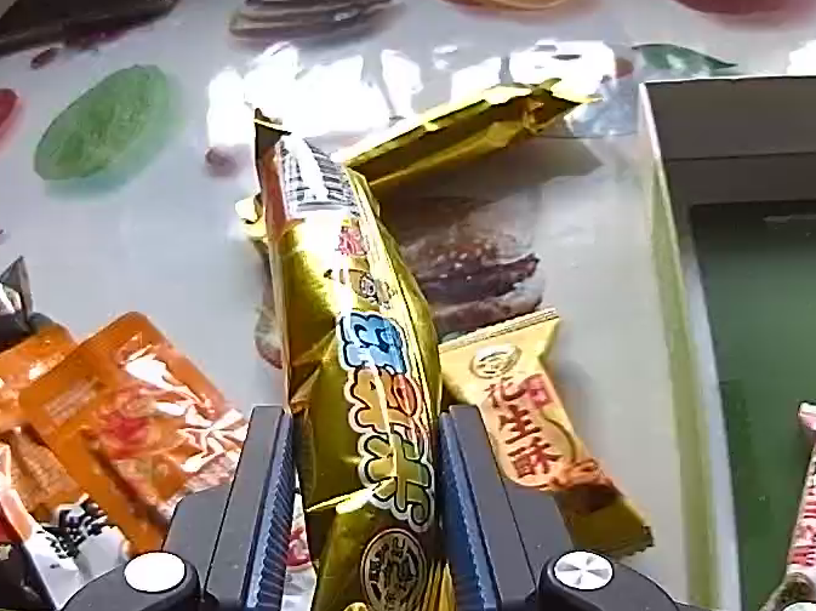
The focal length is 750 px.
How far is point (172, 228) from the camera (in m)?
0.29
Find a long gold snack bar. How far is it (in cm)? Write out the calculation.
Pixel: (361, 377)
Edge pixels: (290, 411), (442, 396)
Apparent span = √((442 - 290)² + (411 - 396)²) = 153 px
Physical span ≈ 2.6 cm
Distance from the camera = focal length × physical span / apparent span = 750 × 2.6 / 153 = 12.7 cm
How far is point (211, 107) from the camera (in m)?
0.35
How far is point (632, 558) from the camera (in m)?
0.17
